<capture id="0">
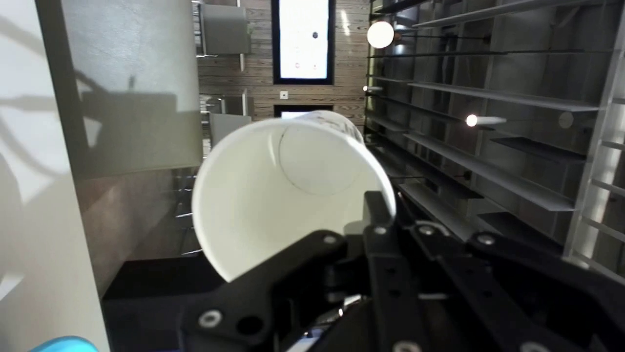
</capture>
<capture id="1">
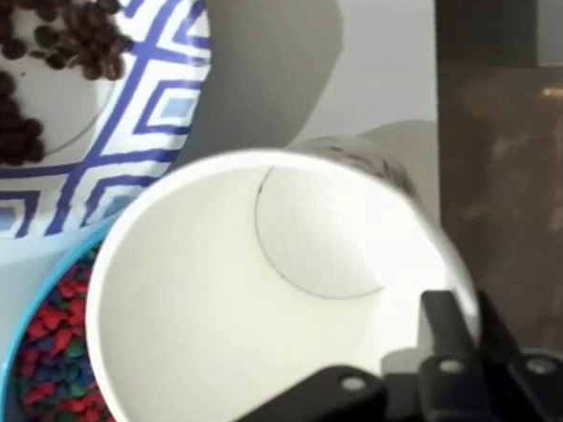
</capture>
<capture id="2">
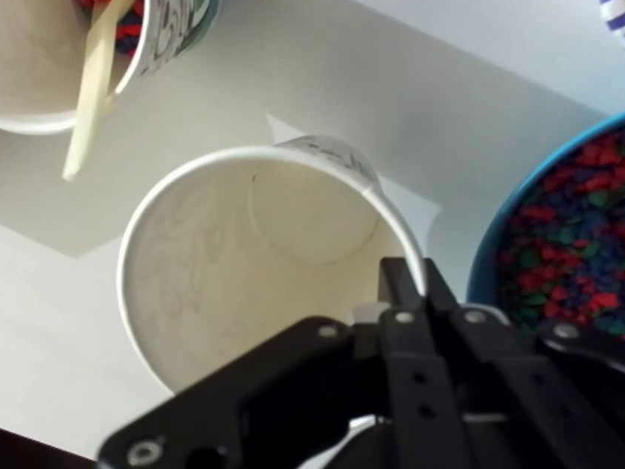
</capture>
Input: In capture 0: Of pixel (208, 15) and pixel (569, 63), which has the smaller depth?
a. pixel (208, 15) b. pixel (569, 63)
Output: b
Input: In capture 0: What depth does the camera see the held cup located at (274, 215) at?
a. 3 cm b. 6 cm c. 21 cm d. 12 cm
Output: c
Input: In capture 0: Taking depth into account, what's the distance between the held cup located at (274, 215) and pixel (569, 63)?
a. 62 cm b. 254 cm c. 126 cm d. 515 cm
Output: b
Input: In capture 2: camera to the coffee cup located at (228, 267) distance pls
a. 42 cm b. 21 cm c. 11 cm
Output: b
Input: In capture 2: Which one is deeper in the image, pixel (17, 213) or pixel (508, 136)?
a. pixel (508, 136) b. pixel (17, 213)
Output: b
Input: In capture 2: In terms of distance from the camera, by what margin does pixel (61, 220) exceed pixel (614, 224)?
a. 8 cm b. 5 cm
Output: a
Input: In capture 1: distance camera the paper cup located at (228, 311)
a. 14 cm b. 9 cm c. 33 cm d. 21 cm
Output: d
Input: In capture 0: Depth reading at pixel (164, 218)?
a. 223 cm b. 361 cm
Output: b
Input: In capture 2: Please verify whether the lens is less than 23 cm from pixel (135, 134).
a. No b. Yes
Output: a
